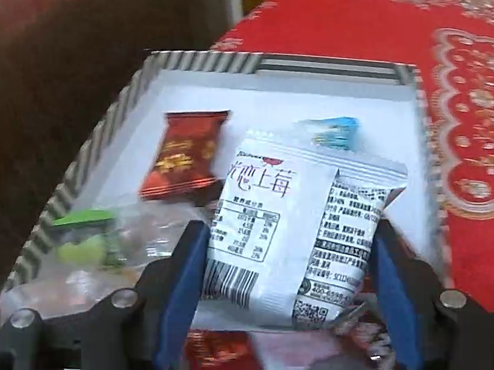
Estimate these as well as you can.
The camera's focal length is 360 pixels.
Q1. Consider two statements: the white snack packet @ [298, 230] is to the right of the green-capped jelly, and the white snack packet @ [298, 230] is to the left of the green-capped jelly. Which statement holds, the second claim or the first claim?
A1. the first claim

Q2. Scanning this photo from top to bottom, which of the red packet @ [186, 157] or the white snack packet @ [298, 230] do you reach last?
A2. the white snack packet

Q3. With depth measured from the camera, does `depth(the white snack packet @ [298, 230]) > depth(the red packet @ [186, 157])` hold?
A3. no

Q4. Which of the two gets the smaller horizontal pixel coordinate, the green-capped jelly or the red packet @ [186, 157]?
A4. the green-capped jelly

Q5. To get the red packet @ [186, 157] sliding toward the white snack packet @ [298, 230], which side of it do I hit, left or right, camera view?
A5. left

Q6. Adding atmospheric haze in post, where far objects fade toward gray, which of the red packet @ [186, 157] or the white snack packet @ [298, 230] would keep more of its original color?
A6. the white snack packet

